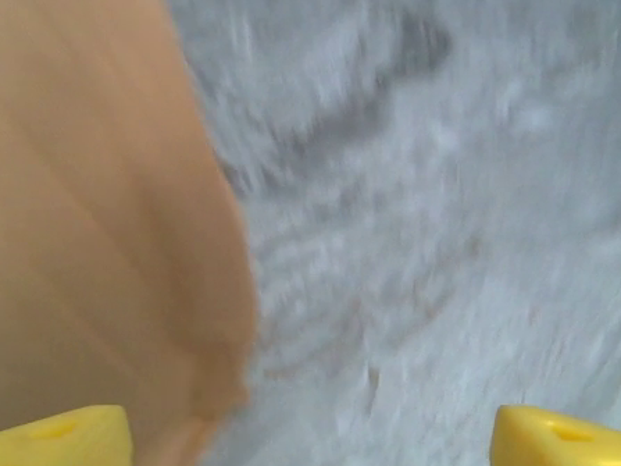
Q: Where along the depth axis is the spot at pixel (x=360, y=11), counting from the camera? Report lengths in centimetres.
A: approximately 48.4 centimetres
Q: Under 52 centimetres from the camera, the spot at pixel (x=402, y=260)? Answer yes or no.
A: yes
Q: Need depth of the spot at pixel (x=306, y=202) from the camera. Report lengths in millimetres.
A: approximately 326 millimetres
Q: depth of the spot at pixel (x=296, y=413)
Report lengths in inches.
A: approximately 9.4 inches
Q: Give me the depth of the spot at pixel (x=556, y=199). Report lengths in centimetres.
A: approximately 32.6 centimetres
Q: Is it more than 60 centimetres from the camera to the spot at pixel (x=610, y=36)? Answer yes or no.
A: no
